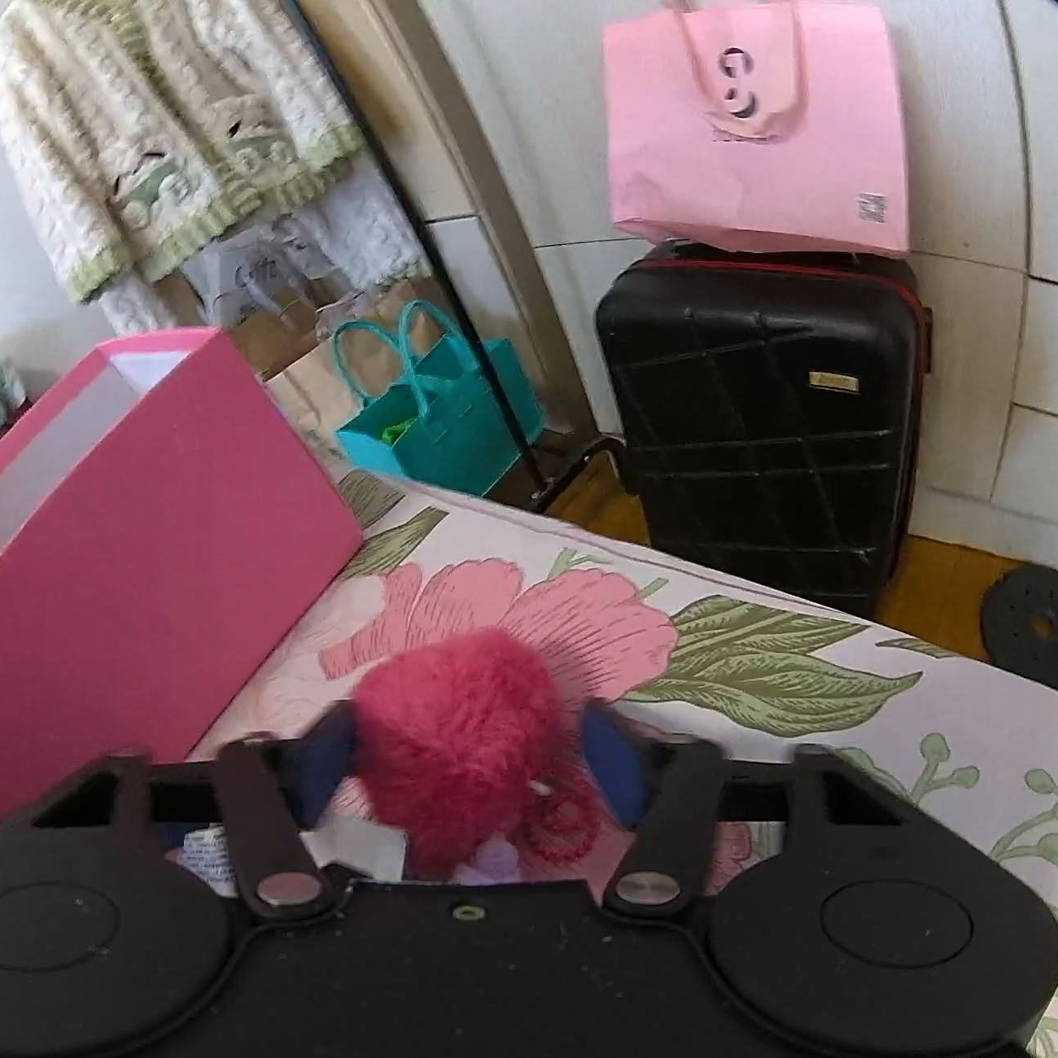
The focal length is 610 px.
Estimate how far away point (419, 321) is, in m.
1.055
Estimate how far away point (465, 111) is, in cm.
81.4
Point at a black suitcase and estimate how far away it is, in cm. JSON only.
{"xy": [767, 380], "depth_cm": 51.8}
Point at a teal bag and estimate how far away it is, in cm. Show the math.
Position in the image: (441, 420)
Endpoints: (339, 441), (485, 378)
Size in the image = √((485 − 339)² + (441 − 378)²) = 159 px
Actual size ≈ 25.2 cm
Distance from the camera = focal length × actual size ÷ size in the image = 610 × 25.2 ÷ 159 = 96.7 cm
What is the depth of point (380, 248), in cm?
101.2
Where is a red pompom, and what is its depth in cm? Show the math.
Position in the image: (464, 718)
Endpoints: (371, 800), (550, 676)
Size in the image = √((550 − 371)² + (800 − 676)²) = 218 px
Actual size ≈ 5.0 cm
Distance from the camera = focal length × actual size ÷ size in the image = 610 × 5.0 ÷ 218 = 14.0 cm
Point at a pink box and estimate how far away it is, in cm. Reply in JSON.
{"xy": [142, 538], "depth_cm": 18.0}
